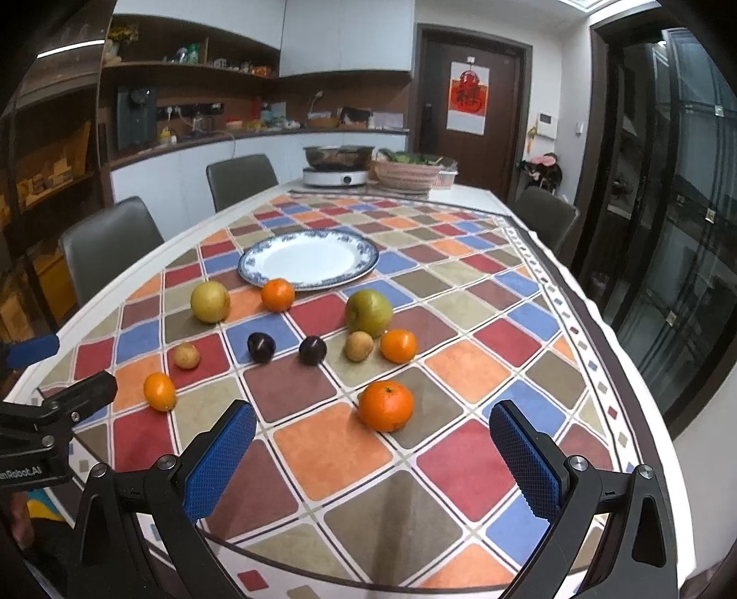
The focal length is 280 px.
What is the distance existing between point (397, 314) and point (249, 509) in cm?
25.4

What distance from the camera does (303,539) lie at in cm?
13.4

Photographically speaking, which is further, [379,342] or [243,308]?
[243,308]

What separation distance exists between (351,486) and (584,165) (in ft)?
7.001

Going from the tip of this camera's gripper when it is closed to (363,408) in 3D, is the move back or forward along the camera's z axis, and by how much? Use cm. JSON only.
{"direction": "forward", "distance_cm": 7.3}

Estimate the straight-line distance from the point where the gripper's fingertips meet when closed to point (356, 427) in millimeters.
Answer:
93

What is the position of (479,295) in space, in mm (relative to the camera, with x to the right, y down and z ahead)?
(150, -31, 379)

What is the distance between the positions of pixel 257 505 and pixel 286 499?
0.84 inches

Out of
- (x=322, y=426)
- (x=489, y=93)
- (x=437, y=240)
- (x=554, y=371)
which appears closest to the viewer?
(x=322, y=426)

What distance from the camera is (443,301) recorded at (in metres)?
0.359

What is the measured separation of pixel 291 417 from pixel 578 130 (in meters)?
2.341

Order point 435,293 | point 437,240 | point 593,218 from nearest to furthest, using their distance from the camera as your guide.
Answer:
1. point 435,293
2. point 437,240
3. point 593,218

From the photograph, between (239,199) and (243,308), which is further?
(239,199)

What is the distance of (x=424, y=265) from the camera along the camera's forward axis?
0.443 metres

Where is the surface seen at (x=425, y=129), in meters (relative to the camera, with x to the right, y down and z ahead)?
(0.458, -1.623, 2.032)

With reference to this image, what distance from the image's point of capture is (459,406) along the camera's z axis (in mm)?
228

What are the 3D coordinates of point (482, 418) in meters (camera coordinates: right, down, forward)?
(0.094, 0.085, 0.218)

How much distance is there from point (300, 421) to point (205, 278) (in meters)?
0.300

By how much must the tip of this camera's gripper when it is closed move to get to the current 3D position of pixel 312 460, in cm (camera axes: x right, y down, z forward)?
(-4.4, 6.6, 5.3)

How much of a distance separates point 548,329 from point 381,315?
9.06 inches

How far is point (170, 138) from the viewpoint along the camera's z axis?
1049 mm

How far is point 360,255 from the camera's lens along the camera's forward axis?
439mm

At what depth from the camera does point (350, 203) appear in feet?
2.441

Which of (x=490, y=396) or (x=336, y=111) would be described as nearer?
(x=490, y=396)

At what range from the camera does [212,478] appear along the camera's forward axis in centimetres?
6.8

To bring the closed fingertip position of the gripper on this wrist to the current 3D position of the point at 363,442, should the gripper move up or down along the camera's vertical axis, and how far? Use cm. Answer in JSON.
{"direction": "down", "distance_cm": 5.7}

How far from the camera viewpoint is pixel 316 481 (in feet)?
0.556
